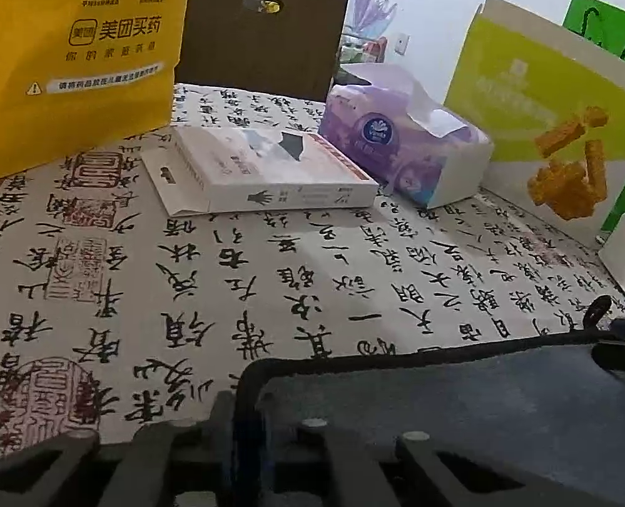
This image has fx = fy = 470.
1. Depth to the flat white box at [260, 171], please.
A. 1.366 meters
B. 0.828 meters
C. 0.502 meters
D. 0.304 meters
D.
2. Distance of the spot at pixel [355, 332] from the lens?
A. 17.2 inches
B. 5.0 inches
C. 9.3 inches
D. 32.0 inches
C.
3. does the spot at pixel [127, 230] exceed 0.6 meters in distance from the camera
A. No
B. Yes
A.
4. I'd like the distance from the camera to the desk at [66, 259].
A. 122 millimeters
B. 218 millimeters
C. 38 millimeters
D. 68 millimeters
B.
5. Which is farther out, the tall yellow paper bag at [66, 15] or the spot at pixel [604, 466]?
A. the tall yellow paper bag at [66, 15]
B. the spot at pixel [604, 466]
A.
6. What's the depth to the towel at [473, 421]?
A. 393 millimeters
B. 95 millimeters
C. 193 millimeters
C.
